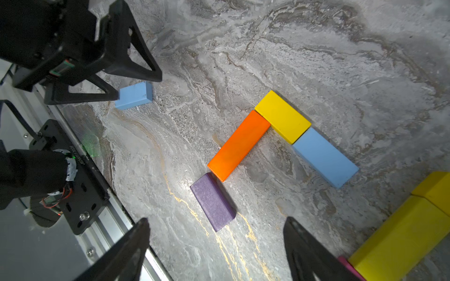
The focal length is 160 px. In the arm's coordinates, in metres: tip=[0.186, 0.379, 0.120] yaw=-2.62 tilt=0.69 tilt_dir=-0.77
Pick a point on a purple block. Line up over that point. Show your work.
Purple block: at (221, 214)
Spot straight below the gripper: (237, 197)
Offset right in the image ~ -0.018 m
Offset up in the image ~ -0.016 m
Image right, in the arm's axes = (cos(yaw), sin(yaw)) = (cos(-2.62), sin(-2.62)) = (-0.867, -0.498)
Image up, in the arm's axes = (-sin(yaw), cos(yaw)) = (0.498, -0.867)
Move = offset right * image right + offset up * image up = -0.018 * (-0.867, -0.498) + (-0.016) * (0.498, -0.867) = (0.008, 0.023) m
Goal = tip + move = (0.186, 0.379) + (0.008, 0.023) = (0.194, 0.402) m
Length of the move = sqrt(0.008**2 + 0.023**2) = 0.024 m
Lined up before the move (within 0.02 m)? 0.024 >= 0.02, so no
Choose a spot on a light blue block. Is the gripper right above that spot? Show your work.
Light blue block: at (313, 147)
Spot straight below the gripper: (237, 197)
Offset right in the image ~ 0.087 m
Offset up in the image ~ 0.056 m
Image right, in the arm's axes = (cos(yaw), sin(yaw)) = (cos(-2.62), sin(-2.62)) = (-0.867, -0.498)
Image up, in the arm's axes = (-sin(yaw), cos(yaw)) = (0.498, -0.867)
Move = offset right * image right + offset up * image up = 0.087 * (-0.867, -0.498) + 0.056 * (0.498, -0.867) = (-0.048, -0.092) m
Goal = tip + move = (0.186, 0.379) + (-0.048, -0.092) = (0.138, 0.287) m
Length of the move = sqrt((-0.048)**2 + (-0.092)**2) = 0.104 m
Lined up (within 0.02 m)? 0.104 >= 0.02, so no
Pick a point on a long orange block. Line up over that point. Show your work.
Long orange block: at (255, 125)
Spot straight below the gripper: (237, 197)
Offset right in the image ~ 0.025 m
Offset up in the image ~ 0.084 m
Image right, in the arm's axes = (cos(yaw), sin(yaw)) = (cos(-2.62), sin(-2.62)) = (-0.867, -0.498)
Image up, in the arm's axes = (-sin(yaw), cos(yaw)) = (0.498, -0.867)
Move = offset right * image right + offset up * image up = 0.025 * (-0.867, -0.498) + 0.084 * (0.498, -0.867) = (0.020, -0.085) m
Goal = tip + move = (0.186, 0.379) + (0.020, -0.085) = (0.206, 0.294) m
Length of the move = sqrt(0.020**2 + (-0.085)**2) = 0.087 m
Lined up before the move (within 0.02 m)? 0.087 >= 0.02, so no
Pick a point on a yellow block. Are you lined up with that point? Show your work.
Yellow block: at (288, 122)
Spot straight below the gripper: (237, 197)
Offset right in the image ~ 0.063 m
Offset up in the image ~ 0.085 m
Image right, in the arm's axes = (cos(yaw), sin(yaw)) = (cos(-2.62), sin(-2.62)) = (-0.867, -0.498)
Image up, in the arm's axes = (-sin(yaw), cos(yaw)) = (0.498, -0.867)
Move = offset right * image right + offset up * image up = 0.063 * (-0.867, -0.498) + 0.085 * (0.498, -0.867) = (-0.012, -0.105) m
Goal = tip + move = (0.186, 0.379) + (-0.012, -0.105) = (0.174, 0.274) m
Length of the move = sqrt((-0.012)**2 + (-0.105)**2) = 0.106 m
Lined up (within 0.02 m)? 0.106 >= 0.02, so no
